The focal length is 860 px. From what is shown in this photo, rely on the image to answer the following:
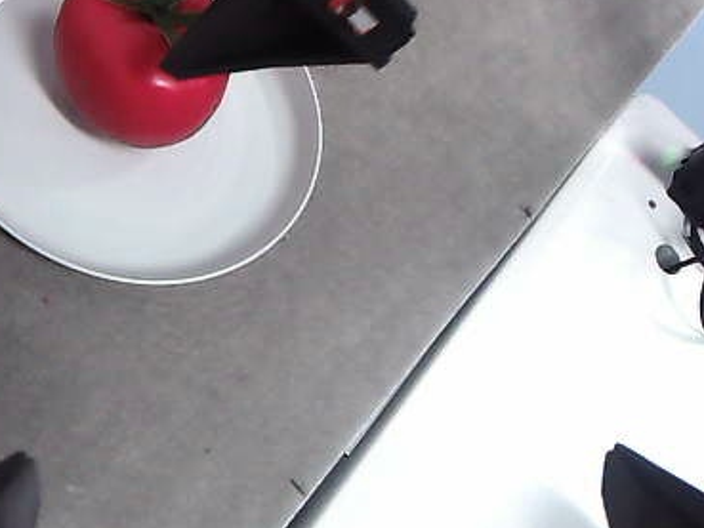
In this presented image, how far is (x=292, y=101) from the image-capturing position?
0.46m

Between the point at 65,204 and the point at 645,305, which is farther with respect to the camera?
the point at 645,305

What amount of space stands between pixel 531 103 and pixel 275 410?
0.875ft

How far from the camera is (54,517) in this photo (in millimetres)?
349

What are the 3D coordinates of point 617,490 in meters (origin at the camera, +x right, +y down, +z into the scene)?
(0.035, 0.030, 0.117)

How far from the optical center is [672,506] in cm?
10.1

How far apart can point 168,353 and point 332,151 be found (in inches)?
5.81

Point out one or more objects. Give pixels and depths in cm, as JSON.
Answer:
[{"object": "pale round plate", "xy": [119, 195], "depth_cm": 40.3}, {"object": "glossy red tomato", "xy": [138, 54], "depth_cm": 36.4}]

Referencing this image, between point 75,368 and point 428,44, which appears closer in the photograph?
point 75,368

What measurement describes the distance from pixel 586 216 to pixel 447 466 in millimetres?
192

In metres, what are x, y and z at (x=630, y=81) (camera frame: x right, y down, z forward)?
(0.189, -0.124, 0.596)

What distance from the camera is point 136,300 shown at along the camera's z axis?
0.39m

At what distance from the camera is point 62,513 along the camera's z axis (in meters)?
0.35

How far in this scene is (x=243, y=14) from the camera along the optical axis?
31.6cm

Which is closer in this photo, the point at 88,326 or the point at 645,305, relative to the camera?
the point at 88,326

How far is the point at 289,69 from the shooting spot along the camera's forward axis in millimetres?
458

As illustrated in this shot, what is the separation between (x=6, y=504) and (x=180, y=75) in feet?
0.84

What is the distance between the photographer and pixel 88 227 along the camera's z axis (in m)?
0.39
